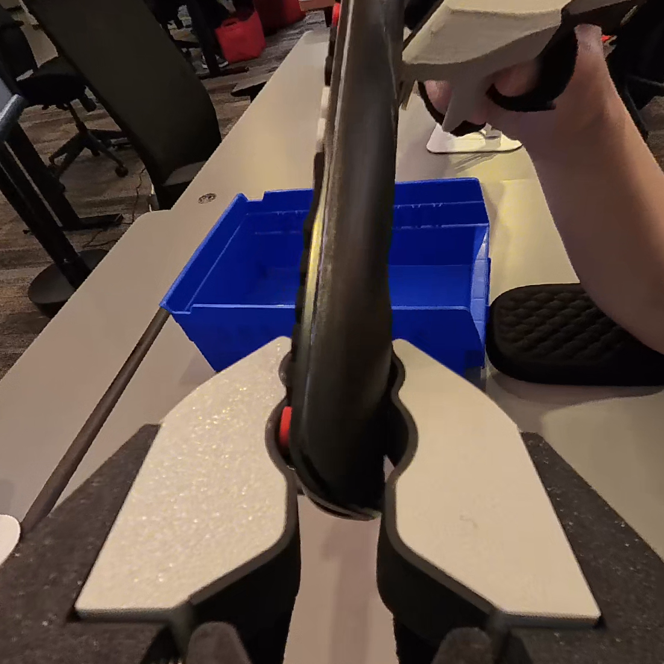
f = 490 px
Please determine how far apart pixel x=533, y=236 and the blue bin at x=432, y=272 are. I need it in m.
0.139 m
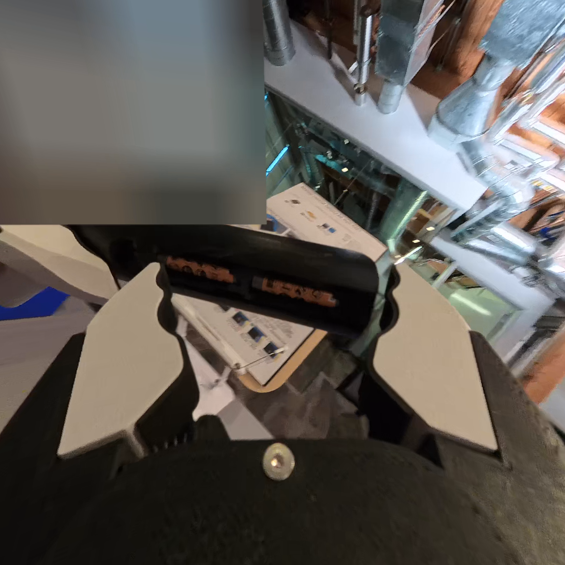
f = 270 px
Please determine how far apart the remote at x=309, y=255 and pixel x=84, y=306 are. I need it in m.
0.601 m
